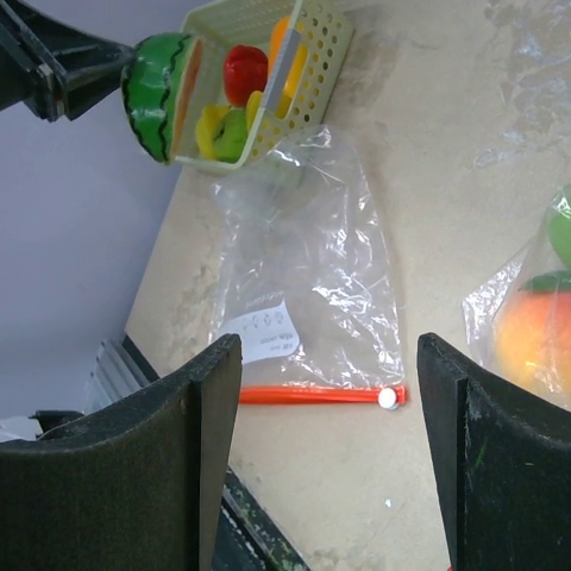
<question>depth from camera for the toy watermelon slice @ (x=159, y=80)
In centimeters, please.</question>
<answer>44.8 cm</answer>
<question>Checking alignment with the toy watermelon slice @ (x=159, y=80): does the arm go left or right?</question>
<answer>Left</answer>
<question>How far left/right must the TCP travel to sit in line with the printed label @ (x=268, y=332)? In centimeters, please.</question>
<answer>6.6 cm left</answer>
<question>The gripper must shift which way to line up with the orange zip strip @ (x=268, y=393), left or right?</question>
<answer>Left</answer>
<question>How far must you still advance to be level with the orange zip strip @ (x=268, y=393)? In centimeters, please.</question>
<answer>12.8 cm</answer>
<question>Forward distance along the tool axis, fingertips to the printed label @ (x=268, y=332)? In centimeters, please.</question>
<answer>19.3 cm</answer>
